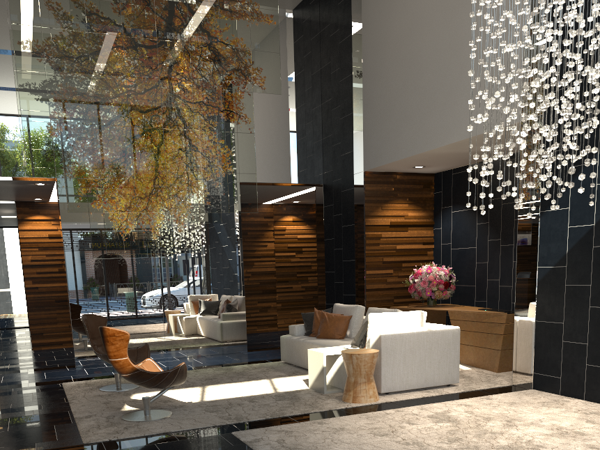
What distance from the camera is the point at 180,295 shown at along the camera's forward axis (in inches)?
382

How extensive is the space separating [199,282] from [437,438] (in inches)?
237

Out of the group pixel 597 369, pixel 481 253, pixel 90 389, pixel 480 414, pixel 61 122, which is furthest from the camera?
pixel 481 253

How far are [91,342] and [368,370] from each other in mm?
3390

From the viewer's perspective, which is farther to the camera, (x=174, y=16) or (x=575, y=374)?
(x=174, y=16)

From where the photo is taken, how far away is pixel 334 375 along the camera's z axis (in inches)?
260

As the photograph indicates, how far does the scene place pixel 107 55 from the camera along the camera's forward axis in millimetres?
8701

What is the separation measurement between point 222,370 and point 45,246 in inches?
212

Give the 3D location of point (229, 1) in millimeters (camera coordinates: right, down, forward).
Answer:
(-998, -3019, 9481)

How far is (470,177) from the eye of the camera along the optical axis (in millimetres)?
5220

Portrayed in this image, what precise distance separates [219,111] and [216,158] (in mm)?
653

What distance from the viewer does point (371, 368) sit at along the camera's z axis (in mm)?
5961

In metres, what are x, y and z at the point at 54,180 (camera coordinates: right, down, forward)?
(-3.67, -0.64, 9.36)

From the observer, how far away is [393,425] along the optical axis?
4977 mm

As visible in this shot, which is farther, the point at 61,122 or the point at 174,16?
the point at 174,16

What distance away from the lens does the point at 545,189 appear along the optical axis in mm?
4796

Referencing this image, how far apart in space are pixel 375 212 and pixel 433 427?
5.19 metres

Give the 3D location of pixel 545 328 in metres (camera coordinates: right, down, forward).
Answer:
(2.55, 1.05, 6.24)

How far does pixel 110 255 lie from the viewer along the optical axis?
9.32 meters

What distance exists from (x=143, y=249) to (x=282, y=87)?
12.5 ft

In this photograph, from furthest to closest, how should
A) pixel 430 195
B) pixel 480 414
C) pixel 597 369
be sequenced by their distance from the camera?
pixel 430 195, pixel 597 369, pixel 480 414

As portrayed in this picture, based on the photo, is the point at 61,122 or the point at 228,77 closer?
the point at 61,122

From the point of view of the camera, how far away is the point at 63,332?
11608mm
